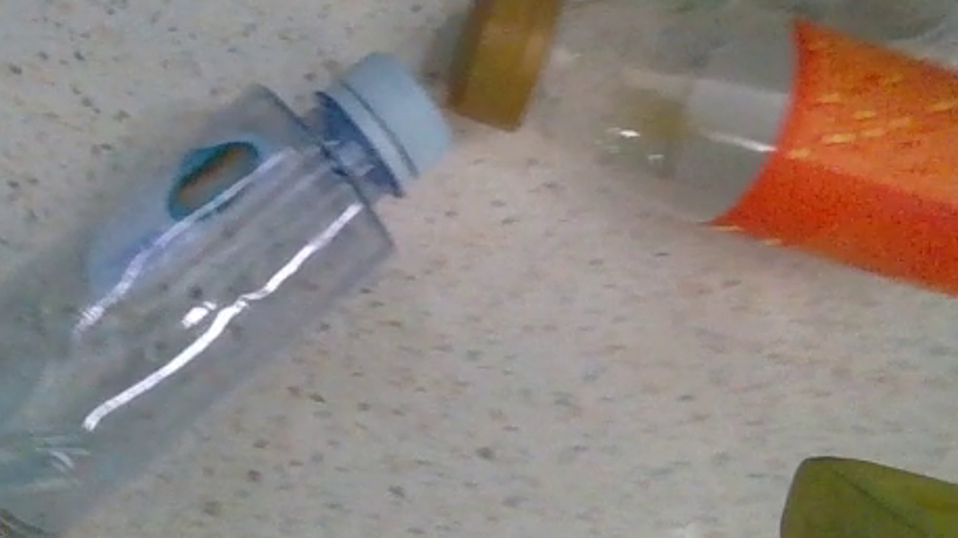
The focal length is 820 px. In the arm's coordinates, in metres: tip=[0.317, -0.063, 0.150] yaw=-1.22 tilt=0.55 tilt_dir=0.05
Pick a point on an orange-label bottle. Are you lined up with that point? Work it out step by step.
Orange-label bottle: at (902, 168)
Where the gripper would land: (296, 345)
Offset right in the image ~ 0.137 m
Offset up in the image ~ 0.047 m
Image right, in the arm's axes = (cos(yaw), sin(yaw)) = (cos(-1.22), sin(-1.22)) = (0.344, -0.939)
Image up, in the arm's axes = (-sin(yaw), cos(yaw)) = (0.939, 0.344)
Move = offset right * image right + offset up * image up = 0.137 * (0.344, -0.939) + 0.047 * (0.939, 0.344) = (0.091, -0.112) m
Goal = tip + move = (0.317, -0.063) + (0.091, -0.112) = (0.408, -0.175) m
Length of the move = sqrt(0.091**2 + (-0.112)**2) = 0.144 m
Lined up (within 0.02 m)? 0.144 >= 0.02, so no
